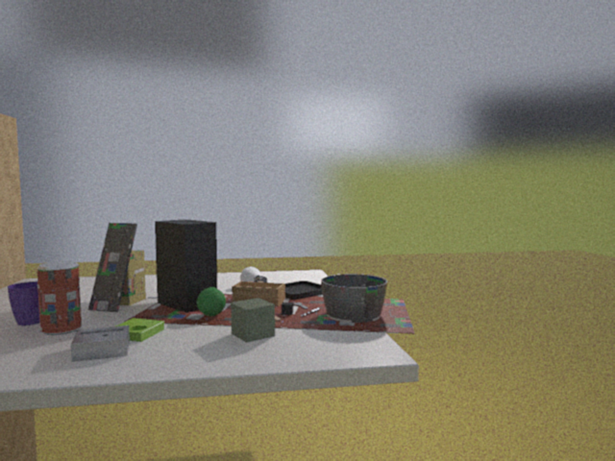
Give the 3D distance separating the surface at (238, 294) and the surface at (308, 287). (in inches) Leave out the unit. 8.5
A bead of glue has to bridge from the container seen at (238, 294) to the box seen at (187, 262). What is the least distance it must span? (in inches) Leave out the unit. 1.3
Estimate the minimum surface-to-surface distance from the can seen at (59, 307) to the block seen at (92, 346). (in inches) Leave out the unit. 3.1
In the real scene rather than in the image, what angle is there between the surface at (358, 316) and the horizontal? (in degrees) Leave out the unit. 76
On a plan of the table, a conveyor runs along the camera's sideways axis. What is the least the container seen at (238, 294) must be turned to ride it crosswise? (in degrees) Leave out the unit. 78
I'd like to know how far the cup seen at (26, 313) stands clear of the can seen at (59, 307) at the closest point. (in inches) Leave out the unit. 1.2
